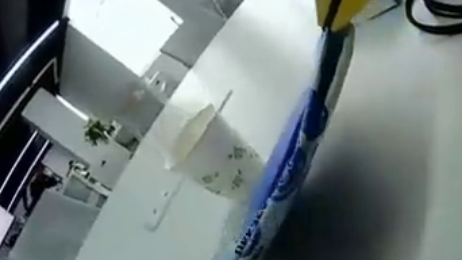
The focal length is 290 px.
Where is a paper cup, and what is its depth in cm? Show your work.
Location: (212, 156)
Edge pixels: (201, 185), (234, 130)
Size in the image = √((234 − 201)² + (185 − 130)²) = 64 px
True size ≈ 5.6 cm
Depth = focal length × true size ÷ size in the image = 290 × 5.6 ÷ 64 = 25.4 cm
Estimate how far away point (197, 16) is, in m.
1.59
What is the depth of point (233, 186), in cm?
26.0
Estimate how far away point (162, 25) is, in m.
3.38
